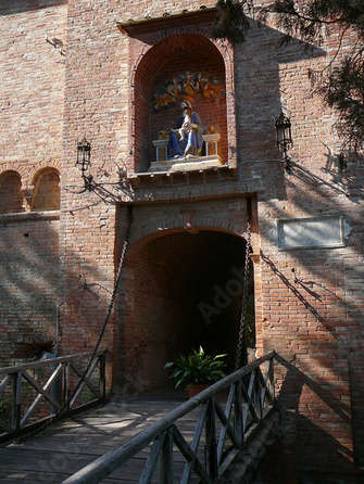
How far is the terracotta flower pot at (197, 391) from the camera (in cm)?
754.3
